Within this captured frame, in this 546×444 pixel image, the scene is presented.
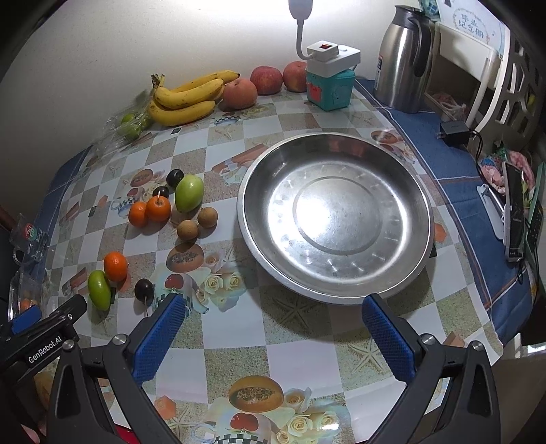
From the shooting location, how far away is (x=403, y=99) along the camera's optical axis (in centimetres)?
32.6

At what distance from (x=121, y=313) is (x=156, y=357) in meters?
0.209

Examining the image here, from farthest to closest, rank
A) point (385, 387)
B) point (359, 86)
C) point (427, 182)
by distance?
point (359, 86), point (427, 182), point (385, 387)

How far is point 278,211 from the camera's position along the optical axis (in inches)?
9.87

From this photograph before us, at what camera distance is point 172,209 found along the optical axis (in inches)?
10.75

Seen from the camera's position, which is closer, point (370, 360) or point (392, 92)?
point (370, 360)

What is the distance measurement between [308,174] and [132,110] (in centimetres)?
52.6

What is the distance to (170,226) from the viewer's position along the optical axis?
0.260 metres

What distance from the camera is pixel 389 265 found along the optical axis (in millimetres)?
204

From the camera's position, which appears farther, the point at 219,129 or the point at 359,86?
the point at 359,86

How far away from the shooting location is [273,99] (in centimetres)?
38.4

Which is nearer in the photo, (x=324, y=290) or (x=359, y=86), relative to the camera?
(x=324, y=290)

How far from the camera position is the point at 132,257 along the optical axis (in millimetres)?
244

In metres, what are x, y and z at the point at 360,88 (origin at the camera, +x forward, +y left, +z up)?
(0.399, -0.225, 0.371)

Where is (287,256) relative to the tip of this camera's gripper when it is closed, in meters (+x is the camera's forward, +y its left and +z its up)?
(0.094, -0.016, 0.014)

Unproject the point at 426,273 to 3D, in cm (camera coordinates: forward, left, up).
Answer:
(19.5, -18.2, -4.5)

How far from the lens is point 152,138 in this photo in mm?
370

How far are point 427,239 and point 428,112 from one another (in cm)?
42.4

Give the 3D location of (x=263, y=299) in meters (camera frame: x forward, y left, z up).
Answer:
(0.207, 0.008, -0.066)

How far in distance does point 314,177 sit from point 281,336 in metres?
0.201

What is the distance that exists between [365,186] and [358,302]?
0.163m

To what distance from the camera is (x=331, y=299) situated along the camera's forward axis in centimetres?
17.0

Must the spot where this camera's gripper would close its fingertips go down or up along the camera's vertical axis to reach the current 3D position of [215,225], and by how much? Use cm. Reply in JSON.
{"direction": "up", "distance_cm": 4.8}

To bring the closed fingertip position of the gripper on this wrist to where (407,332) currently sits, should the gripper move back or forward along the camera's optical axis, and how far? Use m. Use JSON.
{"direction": "back", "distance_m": 0.062}

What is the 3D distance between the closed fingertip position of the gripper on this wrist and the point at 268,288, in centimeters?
8.5

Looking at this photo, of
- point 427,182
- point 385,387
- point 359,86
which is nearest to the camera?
point 385,387

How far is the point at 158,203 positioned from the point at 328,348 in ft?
0.858
